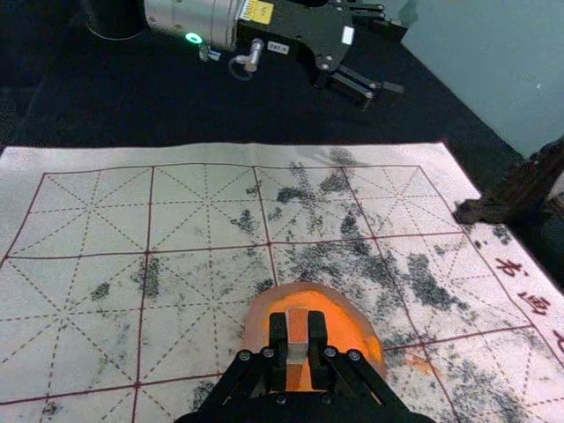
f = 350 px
Input: Is the camera more than 26 cm away from the small orange-ended block at (296, 330)? True or false?
Output: False.
Input: Which has more distance from the camera: the spot at pixel (159, 359) or the spot at pixel (508, 193)?
Output: spot at pixel (508, 193)
Input: How far off is the spot at pixel (118, 153) from whoever took this picture, in centimetres?
Output: 34.9
Input: Tell which is farther away: the spot at pixel (458, 220) or the spot at pixel (65, 387).
Output: spot at pixel (458, 220)
Input: How far is the spot at pixel (222, 295) from where the picture was taken, in centimetres?
Output: 26.0
Input: What's the camera depth reading for the spot at pixel (48, 410), in centimetres?
Output: 19.7
